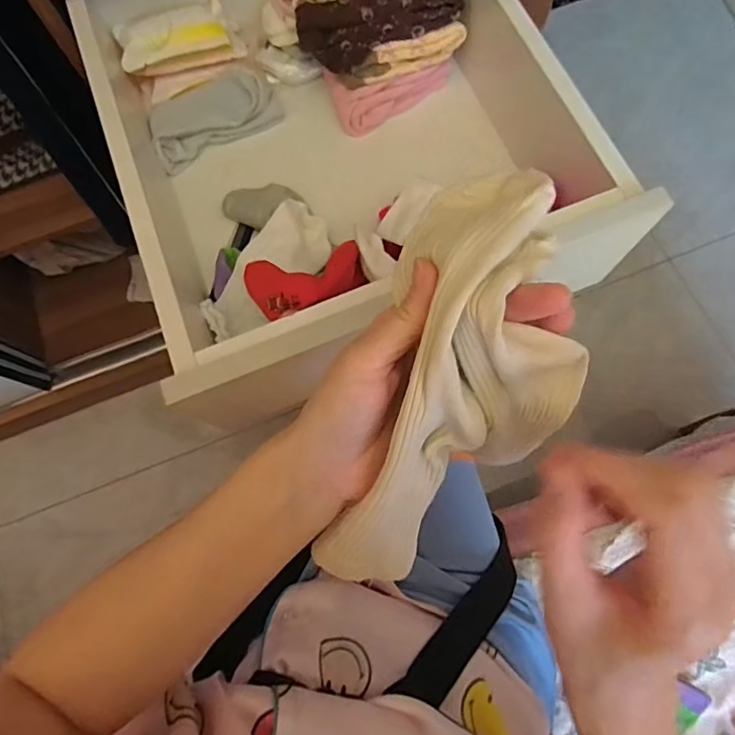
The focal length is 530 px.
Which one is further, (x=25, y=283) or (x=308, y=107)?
(x=25, y=283)

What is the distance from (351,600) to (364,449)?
0.230m

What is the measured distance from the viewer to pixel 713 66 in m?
1.372

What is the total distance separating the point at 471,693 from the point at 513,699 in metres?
0.036

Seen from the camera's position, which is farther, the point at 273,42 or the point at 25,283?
the point at 25,283

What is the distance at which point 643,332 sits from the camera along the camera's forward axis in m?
1.214

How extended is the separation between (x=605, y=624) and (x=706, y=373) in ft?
3.676

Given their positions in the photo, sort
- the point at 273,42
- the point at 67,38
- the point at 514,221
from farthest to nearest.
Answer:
the point at 273,42 → the point at 67,38 → the point at 514,221

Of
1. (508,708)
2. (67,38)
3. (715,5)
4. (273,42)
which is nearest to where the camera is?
(508,708)

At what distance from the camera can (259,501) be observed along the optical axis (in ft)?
0.907

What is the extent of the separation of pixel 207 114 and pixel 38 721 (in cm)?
55.1

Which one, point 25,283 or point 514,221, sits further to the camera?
point 25,283

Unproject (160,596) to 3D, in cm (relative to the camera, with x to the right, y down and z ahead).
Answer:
(-11.3, 12.4, 30.0)

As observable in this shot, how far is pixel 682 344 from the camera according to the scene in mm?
1171

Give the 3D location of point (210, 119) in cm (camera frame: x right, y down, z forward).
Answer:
(-17.7, -28.1, 57.5)

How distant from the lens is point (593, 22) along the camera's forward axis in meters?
1.468

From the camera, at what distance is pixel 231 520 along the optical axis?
11.16 inches

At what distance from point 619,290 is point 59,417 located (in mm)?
1303

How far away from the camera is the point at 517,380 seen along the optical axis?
23.4 cm

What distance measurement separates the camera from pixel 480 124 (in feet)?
1.945

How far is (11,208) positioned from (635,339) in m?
1.265

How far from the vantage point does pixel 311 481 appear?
27.1 cm

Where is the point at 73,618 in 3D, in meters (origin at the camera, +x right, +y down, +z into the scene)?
(-0.167, 0.141, 0.311)
